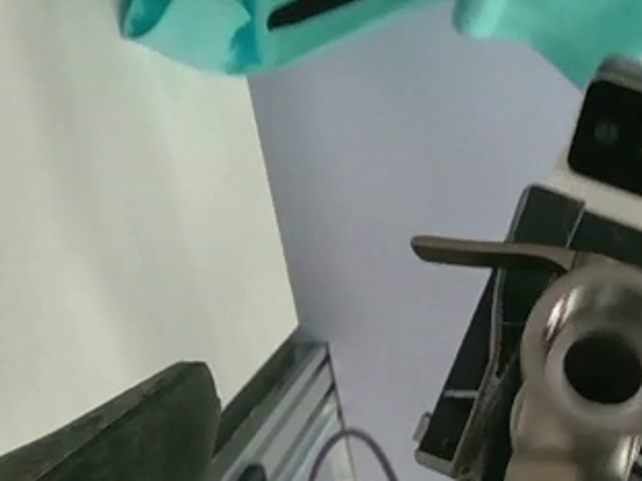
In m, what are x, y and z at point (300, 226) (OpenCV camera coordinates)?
(-0.016, -0.013, 0.845)

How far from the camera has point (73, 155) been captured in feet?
1.73

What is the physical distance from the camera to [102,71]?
567 mm

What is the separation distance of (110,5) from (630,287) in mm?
518

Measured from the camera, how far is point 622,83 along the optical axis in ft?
0.96

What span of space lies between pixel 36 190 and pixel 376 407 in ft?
1.58

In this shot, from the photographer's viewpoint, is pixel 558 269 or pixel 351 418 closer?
pixel 558 269

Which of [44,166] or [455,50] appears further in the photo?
[455,50]

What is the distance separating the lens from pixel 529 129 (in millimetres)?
761

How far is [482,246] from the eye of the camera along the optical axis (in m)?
0.27

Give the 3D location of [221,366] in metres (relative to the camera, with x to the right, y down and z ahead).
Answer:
(-0.069, 0.092, 0.670)

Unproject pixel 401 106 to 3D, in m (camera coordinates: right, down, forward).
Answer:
(0.073, -0.118, 0.788)

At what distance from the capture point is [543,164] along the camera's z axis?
2.511ft

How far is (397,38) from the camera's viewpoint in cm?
77.2

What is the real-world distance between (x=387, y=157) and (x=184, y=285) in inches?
9.85

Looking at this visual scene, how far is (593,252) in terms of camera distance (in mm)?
276

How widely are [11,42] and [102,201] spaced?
0.338 feet

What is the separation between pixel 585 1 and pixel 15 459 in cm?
51.1

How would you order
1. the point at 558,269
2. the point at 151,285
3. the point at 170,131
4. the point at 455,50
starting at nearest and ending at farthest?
the point at 558,269 < the point at 151,285 < the point at 170,131 < the point at 455,50

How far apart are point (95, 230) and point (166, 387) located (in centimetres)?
42.4

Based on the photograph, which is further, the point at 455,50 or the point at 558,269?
the point at 455,50

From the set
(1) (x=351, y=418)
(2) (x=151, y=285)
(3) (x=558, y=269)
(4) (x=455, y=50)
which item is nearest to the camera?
(3) (x=558, y=269)

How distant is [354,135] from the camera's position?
31.79 inches
